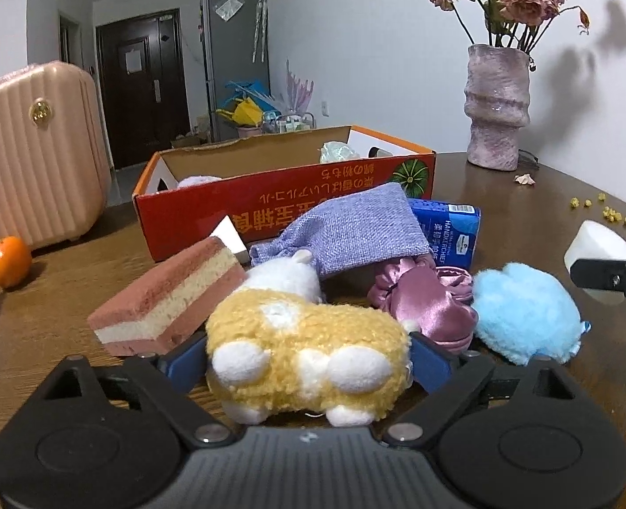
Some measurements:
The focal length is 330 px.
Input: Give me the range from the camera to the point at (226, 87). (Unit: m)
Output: roughly 2.537 meters
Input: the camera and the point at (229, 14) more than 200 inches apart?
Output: no
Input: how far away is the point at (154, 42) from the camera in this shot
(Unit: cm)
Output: roughly 339.3 centimeters
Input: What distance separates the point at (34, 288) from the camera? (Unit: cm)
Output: roughly 26.6 centimeters
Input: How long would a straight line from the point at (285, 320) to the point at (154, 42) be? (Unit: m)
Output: roughly 4.828 meters
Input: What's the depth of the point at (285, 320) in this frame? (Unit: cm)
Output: roughly 12.7 centimeters
